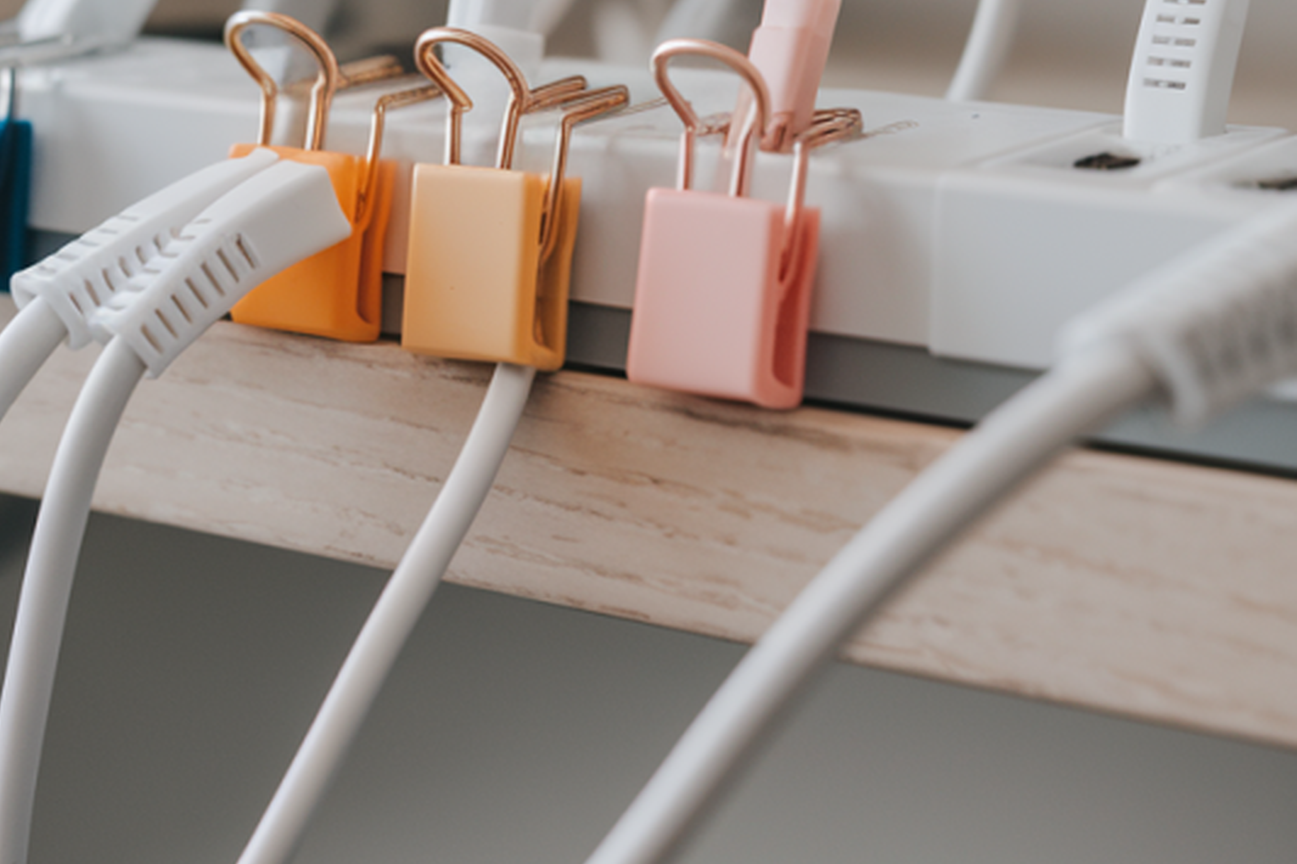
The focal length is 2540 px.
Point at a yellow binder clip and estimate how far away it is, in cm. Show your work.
Position in the image: (495, 225)
Edges: (480, 356), (509, 59)
Apparent size = √((509 - 480)² + (356 - 59)²) = 298 px
True size ≈ 2.9 cm
Distance = focal length · true size / apparent size = 2540 · 2.9 / 298 = 24.7 cm
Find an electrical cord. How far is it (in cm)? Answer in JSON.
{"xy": [18, 806], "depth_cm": 24.2}
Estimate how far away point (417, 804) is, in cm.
36.9
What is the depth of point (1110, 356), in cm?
18.6
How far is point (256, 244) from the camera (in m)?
0.239
